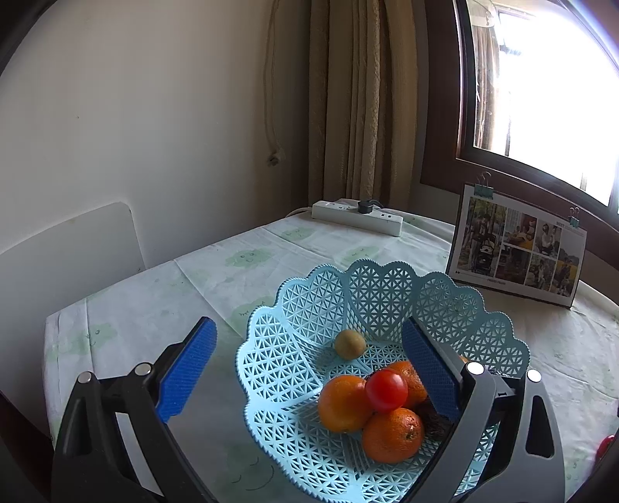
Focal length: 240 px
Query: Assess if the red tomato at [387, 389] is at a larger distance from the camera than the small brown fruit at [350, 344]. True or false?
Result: False
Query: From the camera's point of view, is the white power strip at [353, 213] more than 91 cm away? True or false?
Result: False
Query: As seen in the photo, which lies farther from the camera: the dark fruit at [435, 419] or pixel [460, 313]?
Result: Pixel [460, 313]
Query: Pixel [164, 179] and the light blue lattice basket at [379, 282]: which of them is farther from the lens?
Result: Pixel [164, 179]
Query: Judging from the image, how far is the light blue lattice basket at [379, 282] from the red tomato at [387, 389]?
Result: Approximately 12.6 cm
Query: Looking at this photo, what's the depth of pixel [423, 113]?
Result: Approximately 62.8 cm
